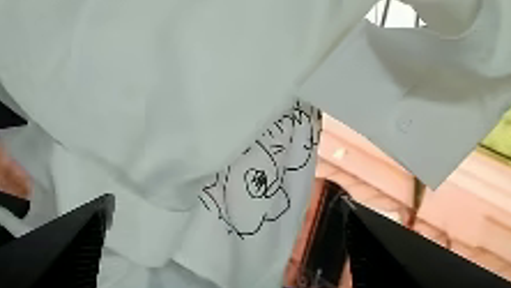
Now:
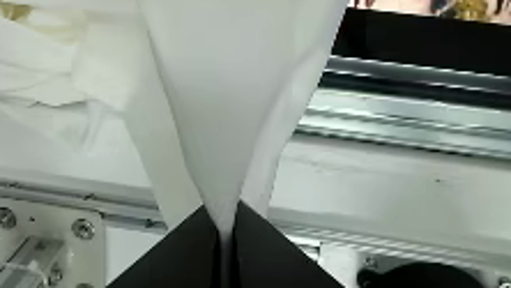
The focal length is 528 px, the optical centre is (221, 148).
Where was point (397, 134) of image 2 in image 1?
out of view
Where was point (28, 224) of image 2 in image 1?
out of view
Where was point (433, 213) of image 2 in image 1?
out of view
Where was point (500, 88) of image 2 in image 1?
out of view
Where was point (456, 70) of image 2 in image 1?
out of view
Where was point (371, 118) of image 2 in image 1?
out of view
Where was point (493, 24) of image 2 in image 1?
out of view
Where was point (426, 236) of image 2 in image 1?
out of view
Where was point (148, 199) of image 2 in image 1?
out of view
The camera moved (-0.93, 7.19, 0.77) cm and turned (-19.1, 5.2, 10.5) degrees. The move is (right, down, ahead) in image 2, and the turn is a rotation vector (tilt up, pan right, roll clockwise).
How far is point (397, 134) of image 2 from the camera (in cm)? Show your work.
Same point in image 1: out of view, so can't triangulate
Depth by eye ≈ 39.6 cm
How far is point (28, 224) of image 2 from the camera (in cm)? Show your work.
Same point in image 1: out of view, so can't triangulate
Depth by eye ≈ 46.5 cm
